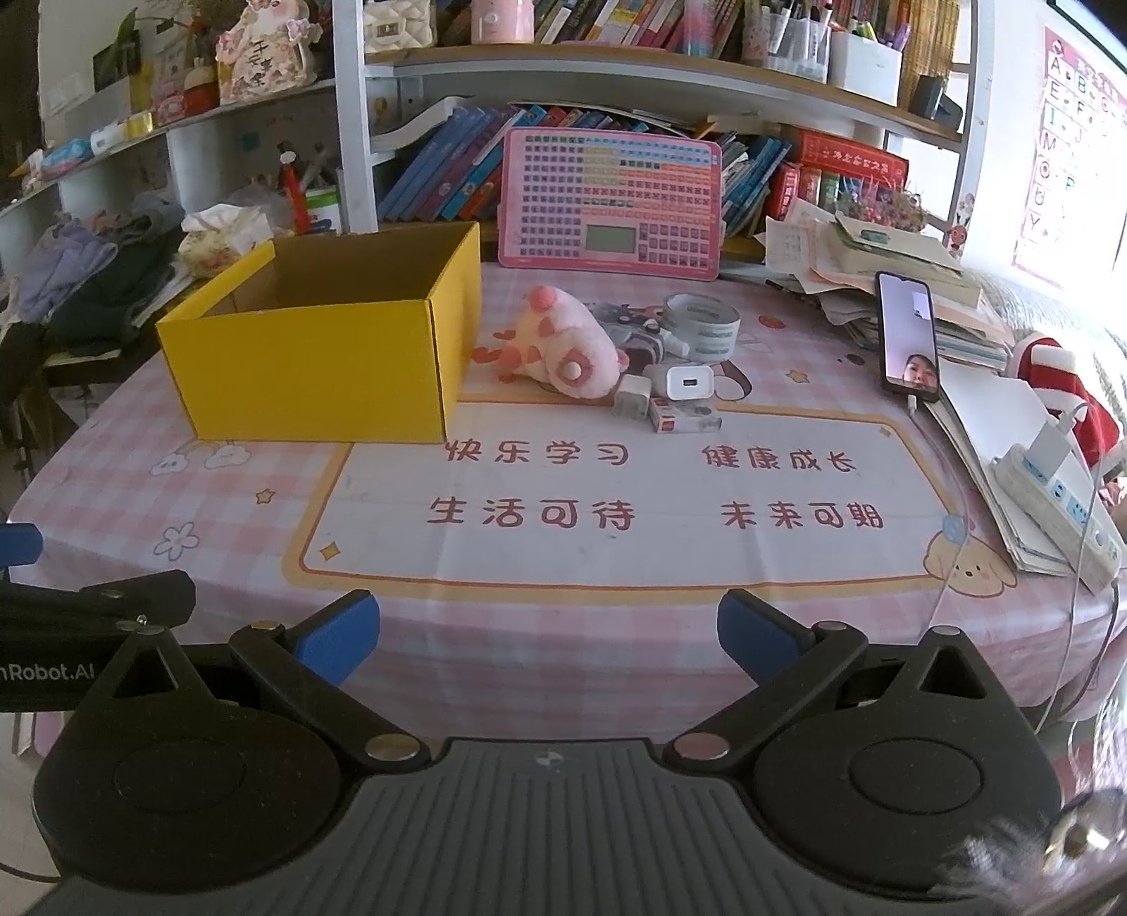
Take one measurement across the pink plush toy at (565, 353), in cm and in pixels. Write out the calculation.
Actual span ≈ 7.5 cm
Edges: (548, 388), (587, 309)
Span in pixels = √((587 − 548)² + (388 − 309)²) = 88 px
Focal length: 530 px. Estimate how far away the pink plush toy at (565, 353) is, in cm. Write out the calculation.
Distance from the camera = focal length × actual span ÷ span in pixels = 530 × 7.5 ÷ 88 = 45.2 cm
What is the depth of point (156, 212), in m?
0.58
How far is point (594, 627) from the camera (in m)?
0.28
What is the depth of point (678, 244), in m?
0.68
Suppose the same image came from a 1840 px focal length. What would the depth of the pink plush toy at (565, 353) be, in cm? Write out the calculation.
Distance from the camera = focal length × actual span ÷ span in pixels = 1840 × 7.5 ÷ 88 = 156.8 cm
